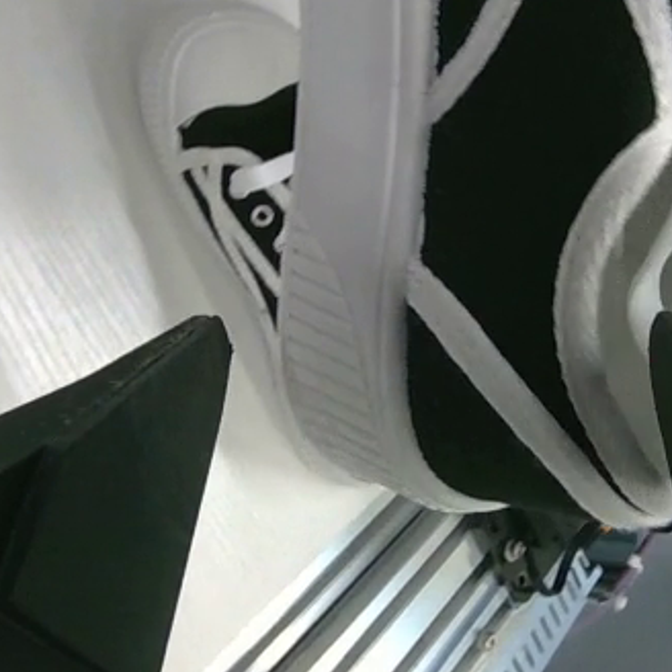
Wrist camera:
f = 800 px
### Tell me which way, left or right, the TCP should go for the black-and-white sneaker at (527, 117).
right

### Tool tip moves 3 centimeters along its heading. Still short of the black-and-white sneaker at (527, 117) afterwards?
no

